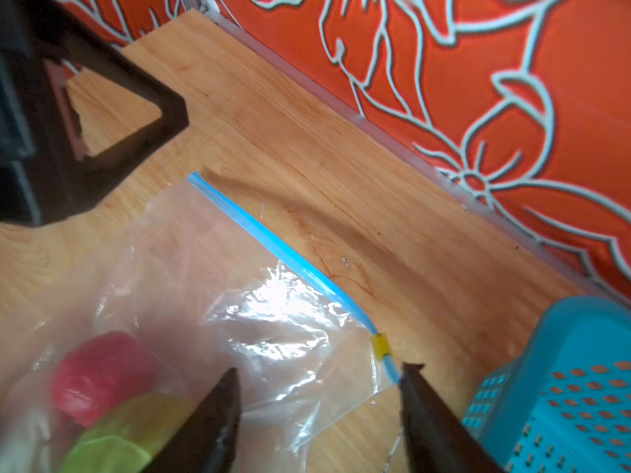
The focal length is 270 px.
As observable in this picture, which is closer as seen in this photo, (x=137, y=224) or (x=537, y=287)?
(x=537, y=287)

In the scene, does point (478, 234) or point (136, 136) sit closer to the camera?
point (136, 136)

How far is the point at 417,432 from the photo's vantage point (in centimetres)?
8.1

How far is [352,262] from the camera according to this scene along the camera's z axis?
262 millimetres

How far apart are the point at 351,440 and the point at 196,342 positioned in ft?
0.488

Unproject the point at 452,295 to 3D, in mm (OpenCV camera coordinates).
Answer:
(129, 52, 250)

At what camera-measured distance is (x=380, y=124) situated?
33.9cm

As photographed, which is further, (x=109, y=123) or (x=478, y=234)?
(x=109, y=123)

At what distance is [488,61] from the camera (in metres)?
0.212

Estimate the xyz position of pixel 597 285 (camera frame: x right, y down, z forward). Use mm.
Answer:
(293, 47, 270)

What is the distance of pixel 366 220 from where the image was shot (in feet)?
0.914

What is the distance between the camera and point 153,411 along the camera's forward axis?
16.2cm

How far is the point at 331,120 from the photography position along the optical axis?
32.8 centimetres

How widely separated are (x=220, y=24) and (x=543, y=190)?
0.491 m

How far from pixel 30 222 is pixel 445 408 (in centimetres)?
14.6

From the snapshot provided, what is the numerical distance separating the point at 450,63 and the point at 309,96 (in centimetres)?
17.2

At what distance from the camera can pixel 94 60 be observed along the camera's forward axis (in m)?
0.101

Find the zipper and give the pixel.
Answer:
(275, 245)
